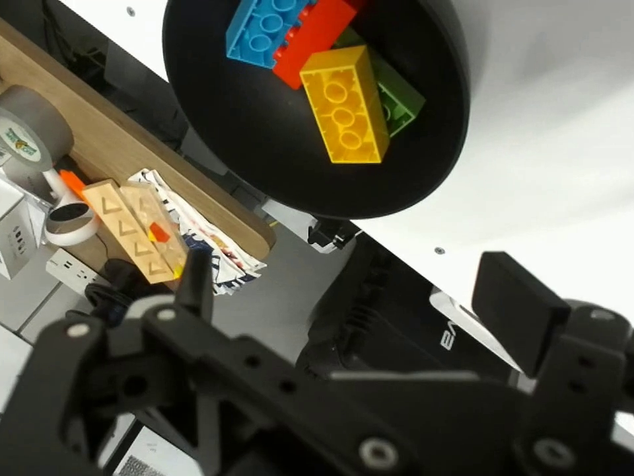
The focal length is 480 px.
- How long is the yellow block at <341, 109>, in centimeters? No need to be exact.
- close to 7 cm
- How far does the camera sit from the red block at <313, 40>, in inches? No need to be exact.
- 10 in or so.
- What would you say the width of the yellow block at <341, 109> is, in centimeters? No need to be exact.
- I'd estimate 4 cm.
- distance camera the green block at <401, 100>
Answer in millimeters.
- It's 272 mm away.
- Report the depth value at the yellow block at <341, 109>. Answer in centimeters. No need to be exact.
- Estimated at 27 cm.
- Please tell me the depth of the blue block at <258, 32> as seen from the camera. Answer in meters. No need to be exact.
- Approximately 0.26 m.
